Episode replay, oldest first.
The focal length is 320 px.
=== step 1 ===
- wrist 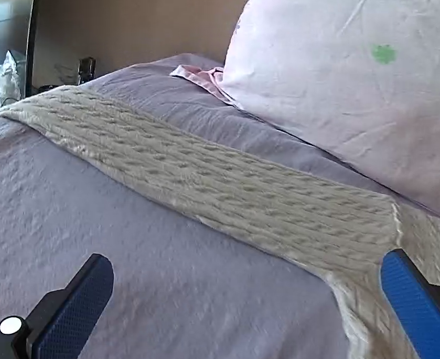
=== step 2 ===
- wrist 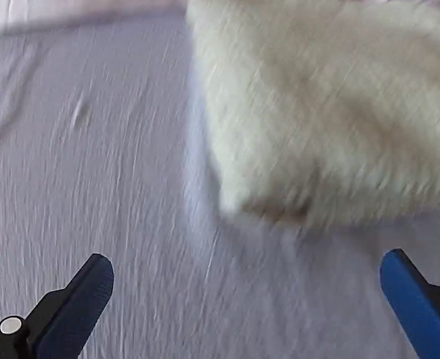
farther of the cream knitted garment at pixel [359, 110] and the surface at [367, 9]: the surface at [367, 9]
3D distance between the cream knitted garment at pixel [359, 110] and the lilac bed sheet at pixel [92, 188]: 13.6 centimetres
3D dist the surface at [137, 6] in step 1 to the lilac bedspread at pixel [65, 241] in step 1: 57.2 centimetres
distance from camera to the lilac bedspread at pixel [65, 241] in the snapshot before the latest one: 18.6 centimetres
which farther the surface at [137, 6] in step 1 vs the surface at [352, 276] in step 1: the surface at [137, 6] in step 1
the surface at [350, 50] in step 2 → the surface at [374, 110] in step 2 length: 5.1 centimetres
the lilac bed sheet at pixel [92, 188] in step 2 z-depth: 15.4 centimetres
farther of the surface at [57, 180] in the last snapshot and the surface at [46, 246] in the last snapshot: the surface at [57, 180] in the last snapshot
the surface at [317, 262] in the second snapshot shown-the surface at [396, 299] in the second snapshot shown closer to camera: the surface at [396, 299] in the second snapshot shown
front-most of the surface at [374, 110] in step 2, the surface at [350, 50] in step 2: the surface at [374, 110] in step 2
